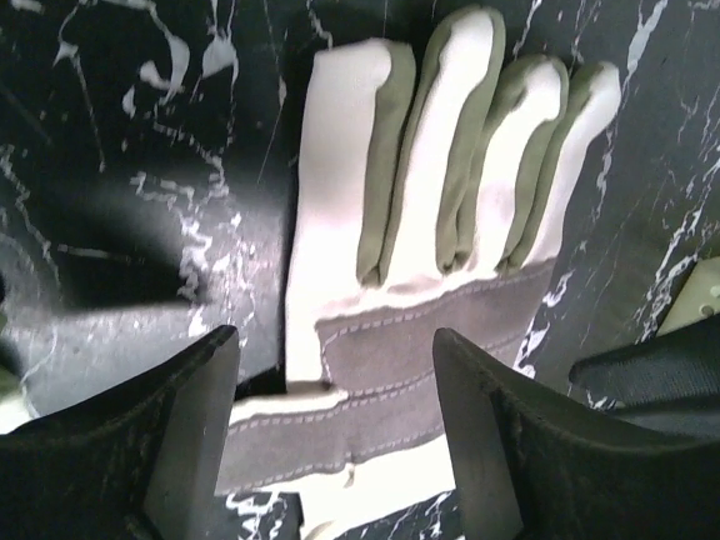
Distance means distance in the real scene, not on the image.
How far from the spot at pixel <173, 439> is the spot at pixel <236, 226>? 2.8 inches or so.
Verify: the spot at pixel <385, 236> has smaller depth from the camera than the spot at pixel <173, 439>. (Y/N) N
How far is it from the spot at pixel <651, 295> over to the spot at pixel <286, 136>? Around 11.9 inches.
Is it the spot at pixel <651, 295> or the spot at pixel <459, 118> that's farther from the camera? The spot at pixel <651, 295> is further.
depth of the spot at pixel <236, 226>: Looks like 5.7 inches.
